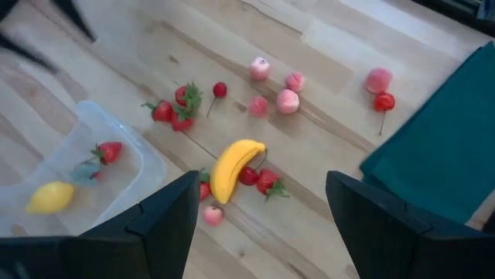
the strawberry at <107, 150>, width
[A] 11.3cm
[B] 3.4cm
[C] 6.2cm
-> [B]
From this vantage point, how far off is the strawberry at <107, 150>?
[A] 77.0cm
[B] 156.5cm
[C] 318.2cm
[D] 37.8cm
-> [D]
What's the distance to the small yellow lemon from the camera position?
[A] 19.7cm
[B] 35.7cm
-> [B]
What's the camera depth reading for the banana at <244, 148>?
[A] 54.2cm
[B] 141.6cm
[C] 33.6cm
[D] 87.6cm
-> [C]
